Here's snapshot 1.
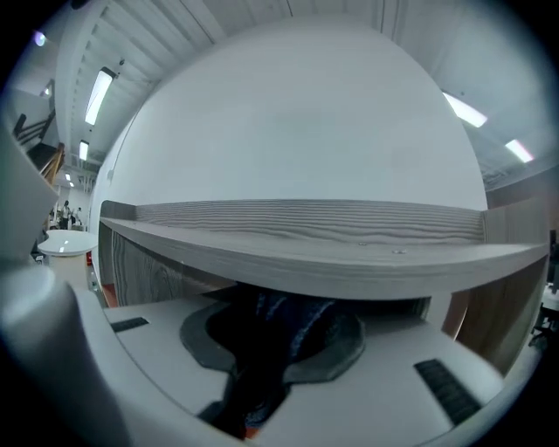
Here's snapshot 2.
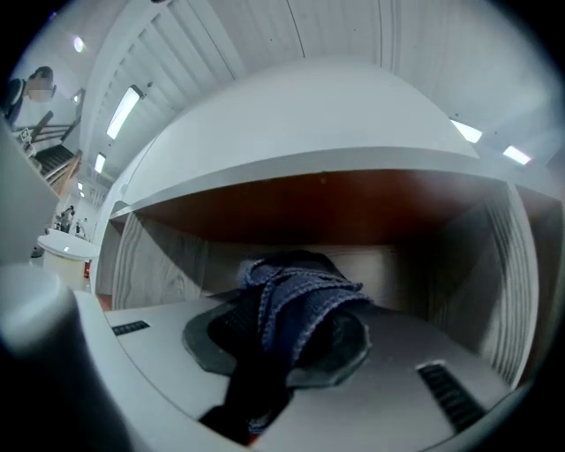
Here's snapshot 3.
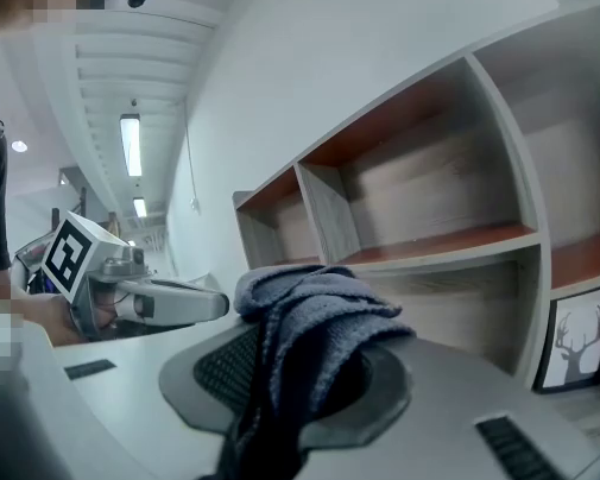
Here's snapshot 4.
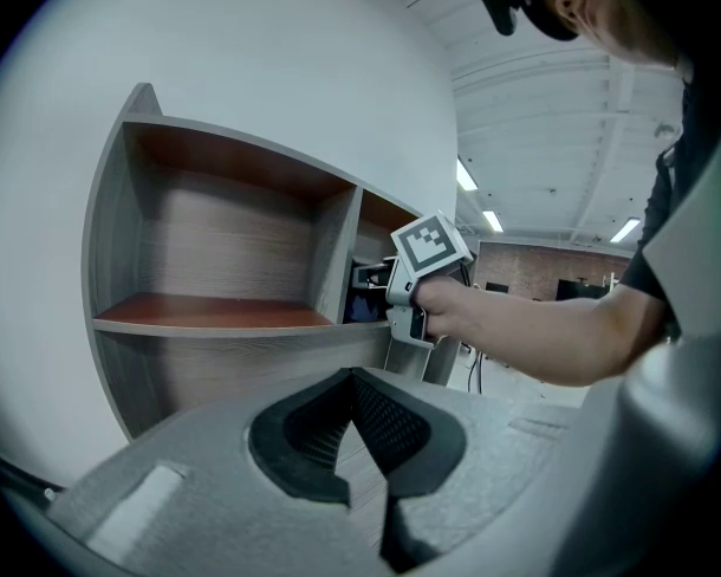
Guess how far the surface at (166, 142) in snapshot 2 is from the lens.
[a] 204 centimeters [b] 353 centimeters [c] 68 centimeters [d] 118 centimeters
[c]
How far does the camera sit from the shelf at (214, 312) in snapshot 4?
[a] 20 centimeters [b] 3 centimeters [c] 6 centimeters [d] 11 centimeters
[a]
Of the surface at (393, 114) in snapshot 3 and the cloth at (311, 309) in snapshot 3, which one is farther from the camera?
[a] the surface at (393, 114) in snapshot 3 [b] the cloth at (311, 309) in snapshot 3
[a]
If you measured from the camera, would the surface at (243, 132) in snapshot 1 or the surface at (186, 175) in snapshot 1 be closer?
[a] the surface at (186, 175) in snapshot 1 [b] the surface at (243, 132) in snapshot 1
[b]
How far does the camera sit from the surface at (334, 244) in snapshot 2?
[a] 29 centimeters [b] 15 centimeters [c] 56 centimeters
[b]
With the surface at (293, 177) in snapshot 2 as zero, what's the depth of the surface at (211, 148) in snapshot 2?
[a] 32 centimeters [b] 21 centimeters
[a]
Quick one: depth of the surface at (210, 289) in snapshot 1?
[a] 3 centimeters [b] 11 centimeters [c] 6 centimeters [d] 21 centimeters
[d]
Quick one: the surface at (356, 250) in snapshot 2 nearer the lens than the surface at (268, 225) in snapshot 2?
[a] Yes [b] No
[b]
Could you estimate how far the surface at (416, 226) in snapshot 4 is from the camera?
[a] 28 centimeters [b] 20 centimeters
[b]
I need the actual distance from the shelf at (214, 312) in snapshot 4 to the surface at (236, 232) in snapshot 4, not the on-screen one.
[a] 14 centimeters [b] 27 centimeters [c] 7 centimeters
[a]
